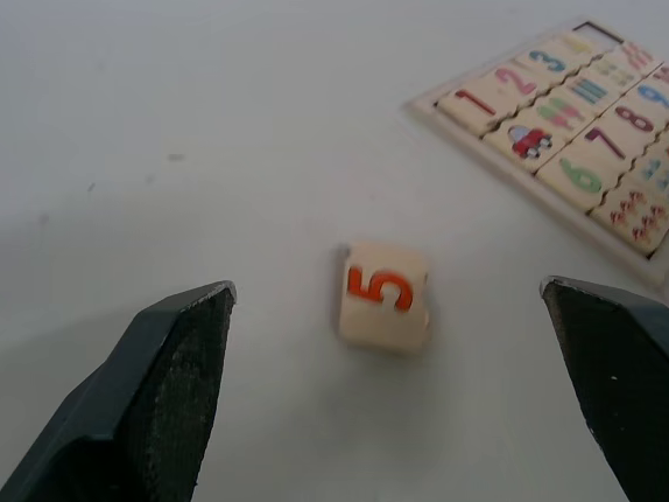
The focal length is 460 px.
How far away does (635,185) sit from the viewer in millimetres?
198

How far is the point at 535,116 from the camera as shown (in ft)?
0.702

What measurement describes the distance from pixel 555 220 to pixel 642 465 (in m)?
0.130

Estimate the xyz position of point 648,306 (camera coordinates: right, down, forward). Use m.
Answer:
(0.051, 0.009, 0.072)

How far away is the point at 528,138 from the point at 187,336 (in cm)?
18.1

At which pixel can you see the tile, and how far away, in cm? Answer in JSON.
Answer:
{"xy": [381, 293], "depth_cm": 14.0}

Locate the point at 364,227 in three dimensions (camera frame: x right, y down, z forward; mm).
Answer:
(10, -8, 160)

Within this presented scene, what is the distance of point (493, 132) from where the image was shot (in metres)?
0.200

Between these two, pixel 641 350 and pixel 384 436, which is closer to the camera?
pixel 641 350

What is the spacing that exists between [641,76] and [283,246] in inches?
9.97

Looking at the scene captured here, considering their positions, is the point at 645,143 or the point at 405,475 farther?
the point at 645,143

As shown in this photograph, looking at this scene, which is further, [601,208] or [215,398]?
[601,208]

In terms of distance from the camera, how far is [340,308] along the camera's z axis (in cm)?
13.9

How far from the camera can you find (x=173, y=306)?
0.079 metres

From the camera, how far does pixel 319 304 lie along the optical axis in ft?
0.455

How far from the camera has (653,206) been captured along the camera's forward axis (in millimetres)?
192

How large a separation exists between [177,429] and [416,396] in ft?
0.246

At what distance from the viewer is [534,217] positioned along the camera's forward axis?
18.0 centimetres
